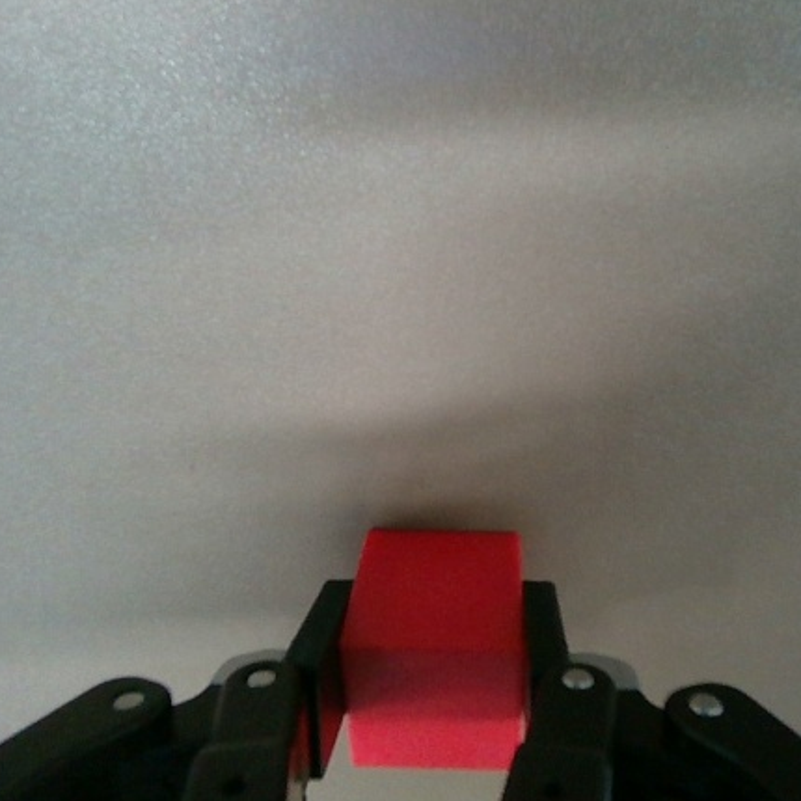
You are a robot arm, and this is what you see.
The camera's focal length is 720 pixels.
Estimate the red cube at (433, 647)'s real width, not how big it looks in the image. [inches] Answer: 1.3 inches
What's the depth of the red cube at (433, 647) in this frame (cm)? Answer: 13.3 centimeters
